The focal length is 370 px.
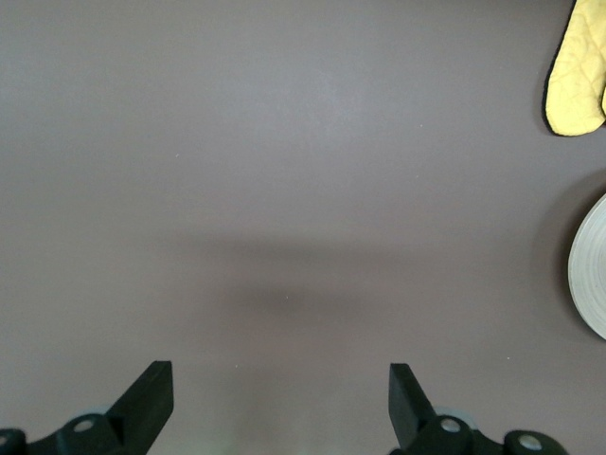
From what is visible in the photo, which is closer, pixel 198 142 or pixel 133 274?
pixel 198 142

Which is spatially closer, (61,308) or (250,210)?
(250,210)

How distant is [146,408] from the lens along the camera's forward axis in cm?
12.5

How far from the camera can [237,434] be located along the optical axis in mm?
645

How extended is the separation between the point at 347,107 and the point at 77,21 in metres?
0.411

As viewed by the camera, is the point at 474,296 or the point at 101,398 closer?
the point at 474,296

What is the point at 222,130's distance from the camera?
0.548 metres

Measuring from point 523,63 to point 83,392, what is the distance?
883 mm

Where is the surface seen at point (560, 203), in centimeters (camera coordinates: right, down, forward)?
(39.2, -4.4, 56.2)

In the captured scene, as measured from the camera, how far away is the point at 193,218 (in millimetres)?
573

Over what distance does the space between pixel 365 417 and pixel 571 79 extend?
613mm

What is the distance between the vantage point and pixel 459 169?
555 millimetres

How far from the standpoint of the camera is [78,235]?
0.583m

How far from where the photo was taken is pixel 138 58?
533 mm

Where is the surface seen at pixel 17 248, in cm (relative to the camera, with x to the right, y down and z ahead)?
(-46.7, 2.8, 58.9)

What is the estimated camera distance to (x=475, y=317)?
0.598 metres

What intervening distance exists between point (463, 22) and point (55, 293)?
759 millimetres

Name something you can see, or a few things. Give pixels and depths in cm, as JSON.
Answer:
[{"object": "pale wooden plate", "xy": [592, 281], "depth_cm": 55.7}]
